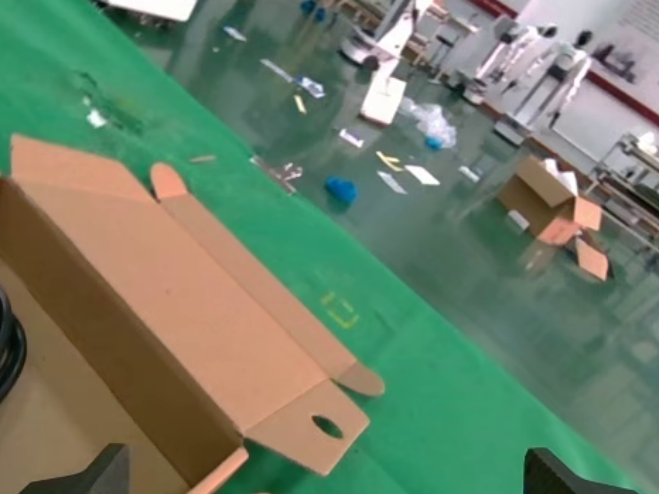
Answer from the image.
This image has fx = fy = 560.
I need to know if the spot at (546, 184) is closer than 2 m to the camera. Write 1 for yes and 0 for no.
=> 0
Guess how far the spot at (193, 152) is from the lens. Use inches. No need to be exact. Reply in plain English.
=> The spot at (193, 152) lies at roughly 25 in from the camera.
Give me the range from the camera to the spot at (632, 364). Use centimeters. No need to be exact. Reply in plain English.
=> The range from the camera to the spot at (632, 364) is 352 cm.
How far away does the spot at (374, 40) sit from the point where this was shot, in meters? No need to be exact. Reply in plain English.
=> The range from the camera to the spot at (374, 40) is 5.50 m.
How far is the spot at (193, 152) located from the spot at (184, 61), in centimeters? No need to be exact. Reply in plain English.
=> From the spot at (193, 152) to the spot at (184, 61) it is 267 cm.
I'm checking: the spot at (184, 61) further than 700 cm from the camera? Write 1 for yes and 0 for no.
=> 0
